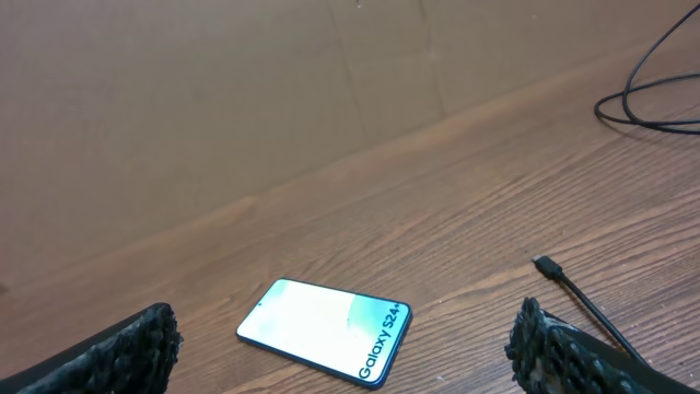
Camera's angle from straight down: 61 deg
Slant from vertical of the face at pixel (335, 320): 89 deg
